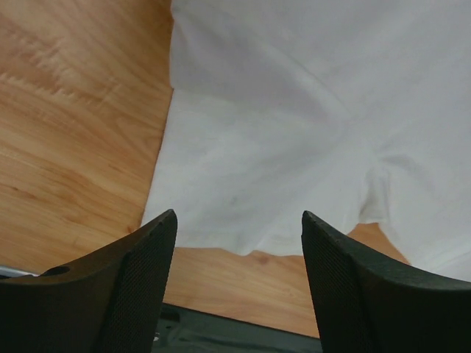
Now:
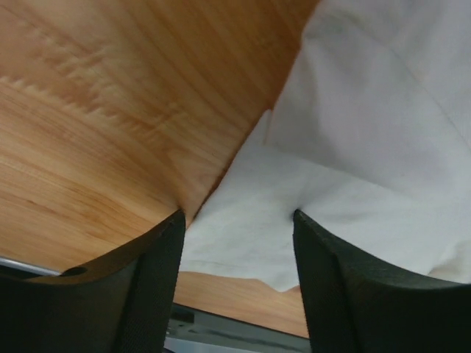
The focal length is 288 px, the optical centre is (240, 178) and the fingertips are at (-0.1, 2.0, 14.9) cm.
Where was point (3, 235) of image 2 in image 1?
out of view
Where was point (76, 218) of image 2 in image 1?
[53, 201]
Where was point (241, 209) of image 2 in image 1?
[186, 164]
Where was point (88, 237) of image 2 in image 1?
[66, 222]
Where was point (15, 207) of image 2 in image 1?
[2, 196]
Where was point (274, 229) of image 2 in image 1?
[219, 182]
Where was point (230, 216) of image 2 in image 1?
[179, 174]
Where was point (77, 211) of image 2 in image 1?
[54, 193]
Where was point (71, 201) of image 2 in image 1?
[47, 182]
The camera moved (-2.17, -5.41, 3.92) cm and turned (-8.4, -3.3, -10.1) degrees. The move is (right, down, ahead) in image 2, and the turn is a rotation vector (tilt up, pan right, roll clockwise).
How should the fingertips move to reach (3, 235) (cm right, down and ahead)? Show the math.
In image 1: out of view, so can't triangulate
Depth ~ 16.6 cm
Right of the camera ~ -13.9 cm
Down from the camera ~ 3.3 cm
From the fingertips = (right, down, depth) - fingertips = (-13.9, 3.3, 16.6) - (-0.1, 2.0, 14.9) = (-13.8, 1.3, 1.7) cm
If I closed now, would that point be between the fingertips? no
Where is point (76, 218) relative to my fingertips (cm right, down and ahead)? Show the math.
In image 1: (53, 201)
Lens distortion: small
With the camera's turn undone = (53, 201) rotated by (8.4, 3.3, 10.1) degrees = (77, 128)
Shift in y = 128 - 218 = -90 px
Pixels from centre = 128 - 178 = -50 px
Depth = (focal length * move down - pixels from centre * move ahead) / shift = (288 * (-5.41) - (-50) * 3.92) / (-90) = (-1558.08 - (-196)) / (-90) = -1362.08 / (-90) = 15.1 cm
Right of the camera = (x - centre x) * depth / focal length = (76 - 240) * 15.1 / 288 = -8.6 cm
Down from the camera = (y - centre y) * depth / focal length = (218 - 178) * 15.1 / 288 = 2.1 cm
From the fingertips = (right, down, depth) - fingertips = (-8.6, 2.1, 15.1) - (-0.1, 2.0, 14.9) = (-8.5, 0.1, 0.2) cm
If I closed now, would that point be between the fingertips? no
